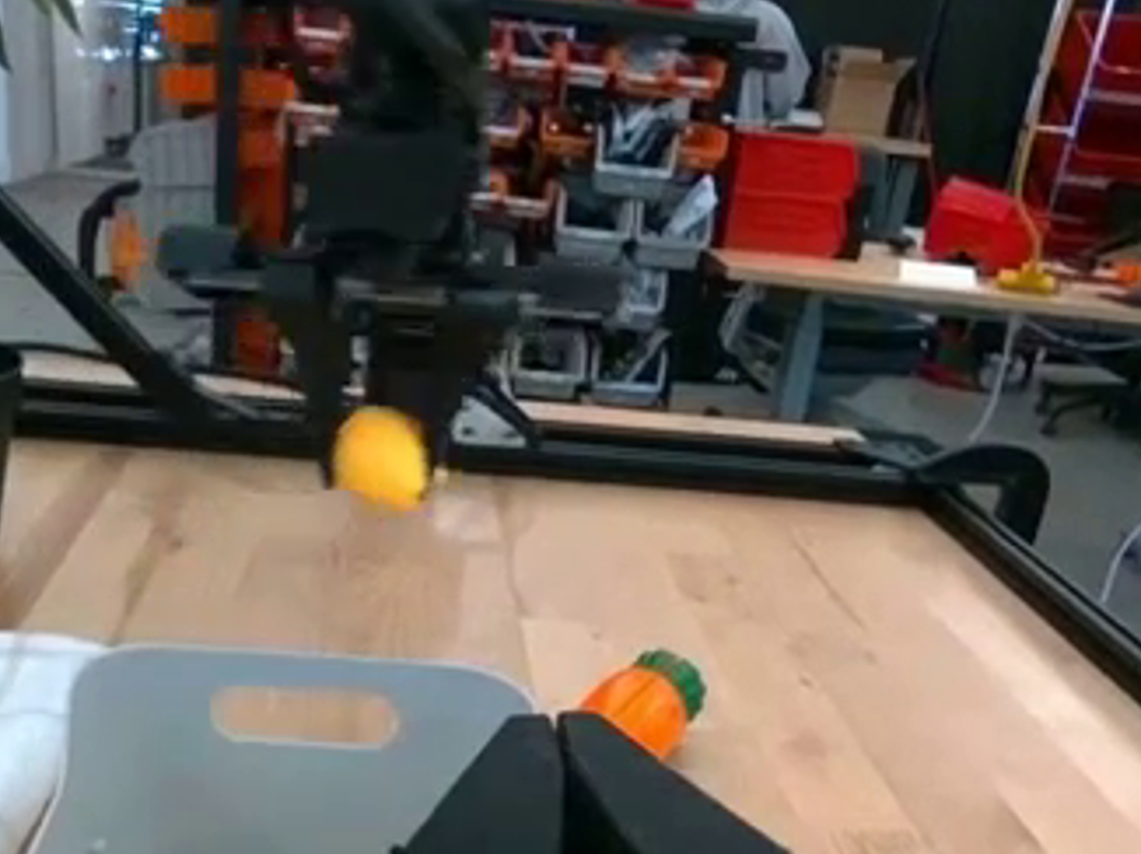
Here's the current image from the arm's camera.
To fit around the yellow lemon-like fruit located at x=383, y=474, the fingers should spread 38 millimetres.
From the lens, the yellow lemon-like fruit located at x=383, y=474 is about 427 millimetres away.
